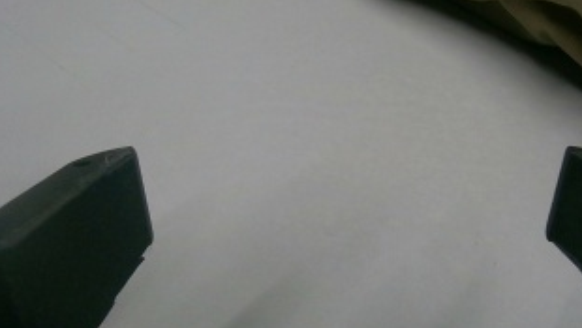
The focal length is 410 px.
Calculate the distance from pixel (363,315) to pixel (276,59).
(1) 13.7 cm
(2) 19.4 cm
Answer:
(1)
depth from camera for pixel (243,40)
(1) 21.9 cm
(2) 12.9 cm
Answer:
(1)
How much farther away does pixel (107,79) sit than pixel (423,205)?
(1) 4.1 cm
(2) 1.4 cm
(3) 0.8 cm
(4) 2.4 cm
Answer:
(1)
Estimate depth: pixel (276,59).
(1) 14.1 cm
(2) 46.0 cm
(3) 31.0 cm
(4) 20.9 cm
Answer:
(4)
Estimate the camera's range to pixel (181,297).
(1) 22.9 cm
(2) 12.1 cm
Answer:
(2)
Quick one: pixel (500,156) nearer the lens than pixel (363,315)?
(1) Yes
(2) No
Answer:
(2)
